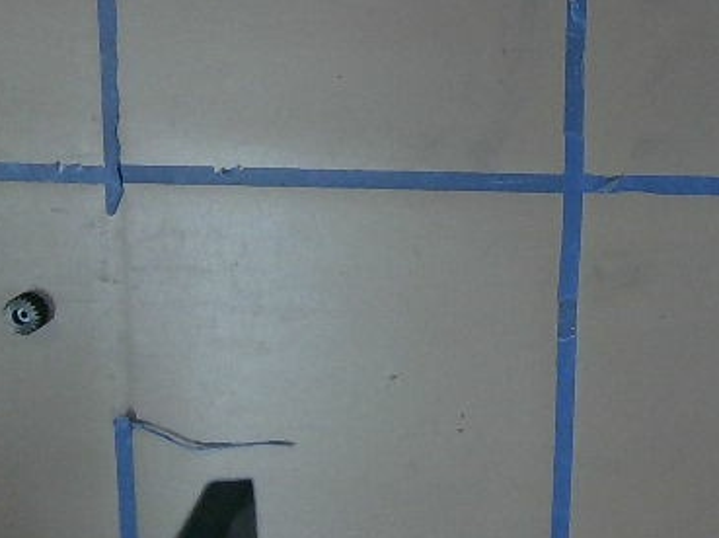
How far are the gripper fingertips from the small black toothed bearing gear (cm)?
41.7 centimeters
